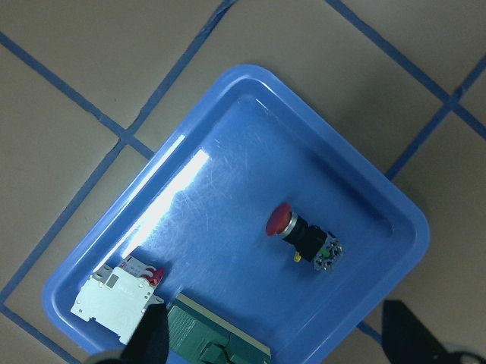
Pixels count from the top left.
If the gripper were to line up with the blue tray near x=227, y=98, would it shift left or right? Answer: Left
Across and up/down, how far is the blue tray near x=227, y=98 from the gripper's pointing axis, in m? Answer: Left by 0.031 m; up by 0.119 m
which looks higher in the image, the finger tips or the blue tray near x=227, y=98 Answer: The blue tray near x=227, y=98
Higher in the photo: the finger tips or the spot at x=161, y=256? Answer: The spot at x=161, y=256
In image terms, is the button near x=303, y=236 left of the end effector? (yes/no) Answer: No
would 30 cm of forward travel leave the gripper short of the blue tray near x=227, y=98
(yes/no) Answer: No
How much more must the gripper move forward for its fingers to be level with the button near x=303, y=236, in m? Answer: 0.186 m
